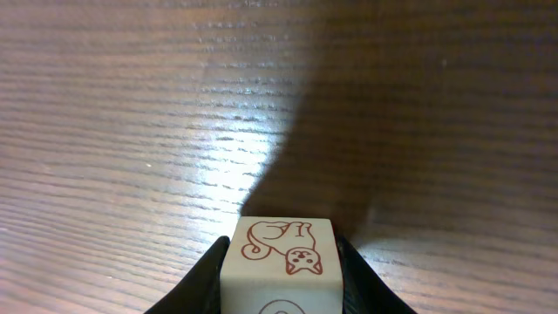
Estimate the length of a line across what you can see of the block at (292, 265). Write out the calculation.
Real span: about 3.1 cm
Edges: (223, 265), (339, 265)
Apparent span = 339 - 223 = 116 px
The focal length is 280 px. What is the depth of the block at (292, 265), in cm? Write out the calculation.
Depth = focal length * real span / apparent span = 280 * 3.1 / 116 = 7.5 cm
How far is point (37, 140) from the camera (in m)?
0.111
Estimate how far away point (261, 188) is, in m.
0.095
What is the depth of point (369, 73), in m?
0.075
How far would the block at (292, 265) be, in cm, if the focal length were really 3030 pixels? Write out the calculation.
Depth = focal length * real span / apparent span = 3030 * 3.1 / 116 = 81.0 cm
